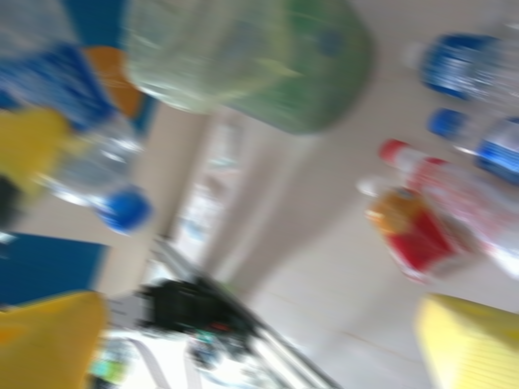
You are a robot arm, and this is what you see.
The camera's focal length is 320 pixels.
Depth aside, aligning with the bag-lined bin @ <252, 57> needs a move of 0.4in left and 2.0in up.
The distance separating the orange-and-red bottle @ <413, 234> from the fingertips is 10.8in.
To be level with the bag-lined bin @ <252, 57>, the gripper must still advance 11.9in.
